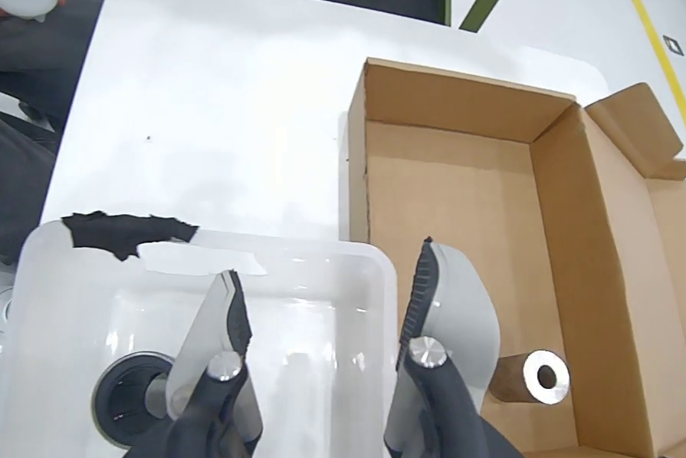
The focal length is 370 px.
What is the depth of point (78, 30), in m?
0.45
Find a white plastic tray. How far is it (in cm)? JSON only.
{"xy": [320, 302], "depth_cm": 30.1}
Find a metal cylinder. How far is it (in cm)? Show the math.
Position in the image: (537, 375)
Edge pixels: (529, 402), (531, 352)
Span in pixels = sqrt((531 - 529)^2 + (402 - 352)^2) = 50 px
True span: about 3.7 cm
Distance from the camera = focal length * true span / span in pixels = 370 * 3.7 / 50 = 27.4 cm
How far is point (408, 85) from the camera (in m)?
0.32
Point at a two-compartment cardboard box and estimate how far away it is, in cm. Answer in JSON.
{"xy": [568, 206], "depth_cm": 34.3}
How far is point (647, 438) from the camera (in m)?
0.26
